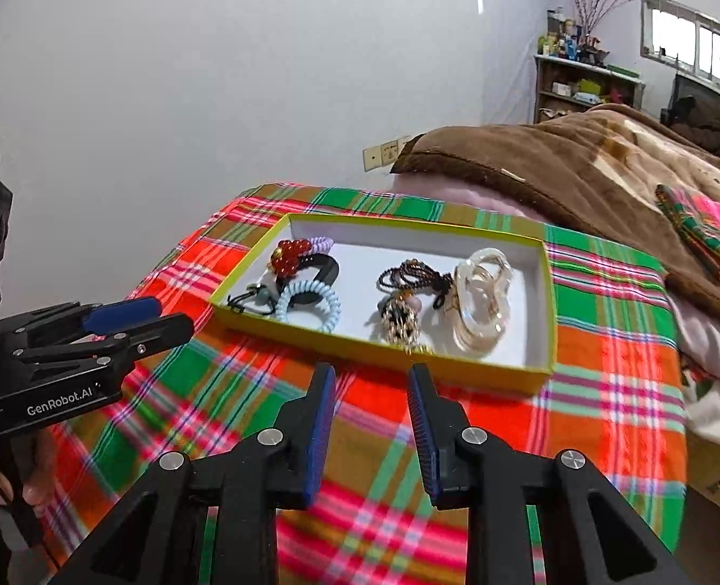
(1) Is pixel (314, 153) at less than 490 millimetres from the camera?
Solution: No
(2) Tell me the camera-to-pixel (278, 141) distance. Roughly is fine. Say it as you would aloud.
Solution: Nine hundred forty-seven millimetres
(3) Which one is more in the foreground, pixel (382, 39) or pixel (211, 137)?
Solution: Pixel (211, 137)
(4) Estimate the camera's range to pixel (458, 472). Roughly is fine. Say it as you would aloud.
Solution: Seventy millimetres
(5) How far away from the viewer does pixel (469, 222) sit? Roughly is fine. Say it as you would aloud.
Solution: Three hundred sixty-five millimetres
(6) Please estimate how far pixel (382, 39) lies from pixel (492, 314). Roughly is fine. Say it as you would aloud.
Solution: One thousand one hundred eighty-nine millimetres
